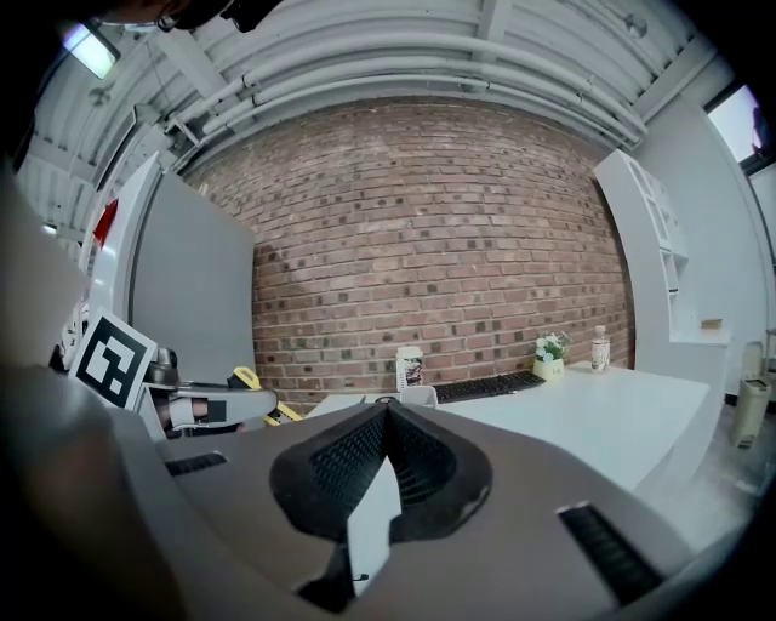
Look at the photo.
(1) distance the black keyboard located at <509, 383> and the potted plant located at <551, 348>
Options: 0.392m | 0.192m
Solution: 0.192m
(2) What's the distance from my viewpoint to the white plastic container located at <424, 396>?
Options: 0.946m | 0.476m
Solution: 0.476m
